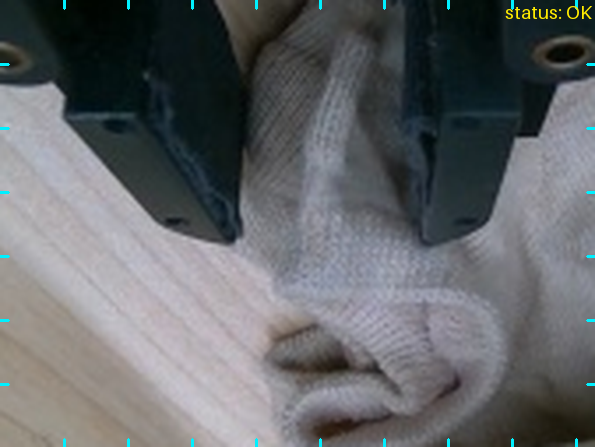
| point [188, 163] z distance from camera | 8 cm. |
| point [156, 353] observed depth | 14 cm. |
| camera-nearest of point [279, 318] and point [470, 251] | Point [470, 251]. |
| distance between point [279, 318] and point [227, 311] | 1 cm. |
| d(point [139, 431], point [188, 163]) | 8 cm. |
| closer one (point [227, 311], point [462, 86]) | Point [462, 86]. |
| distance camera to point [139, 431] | 15 cm. |
